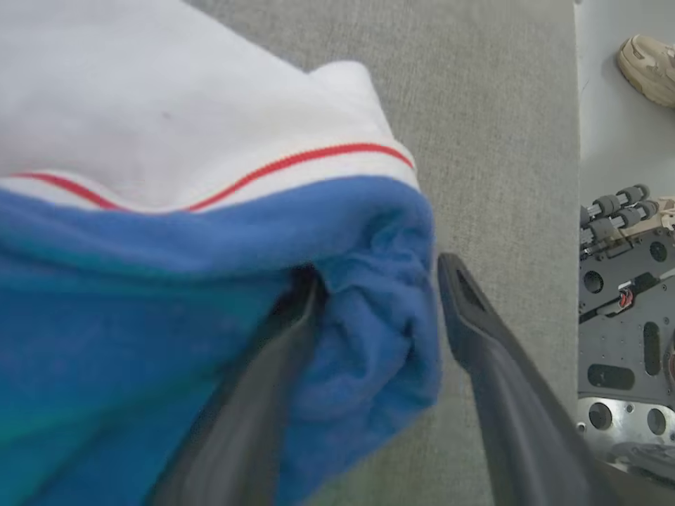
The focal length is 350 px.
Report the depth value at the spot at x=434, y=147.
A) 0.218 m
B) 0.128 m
B) 0.128 m
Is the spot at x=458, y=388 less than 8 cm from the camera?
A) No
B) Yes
A) No
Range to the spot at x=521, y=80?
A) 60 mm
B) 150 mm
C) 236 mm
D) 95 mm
B) 150 mm
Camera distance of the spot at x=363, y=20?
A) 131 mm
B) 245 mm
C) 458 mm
A) 131 mm
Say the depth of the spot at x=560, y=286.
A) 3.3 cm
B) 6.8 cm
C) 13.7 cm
C) 13.7 cm
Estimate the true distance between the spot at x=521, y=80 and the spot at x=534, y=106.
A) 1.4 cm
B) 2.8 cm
A) 1.4 cm
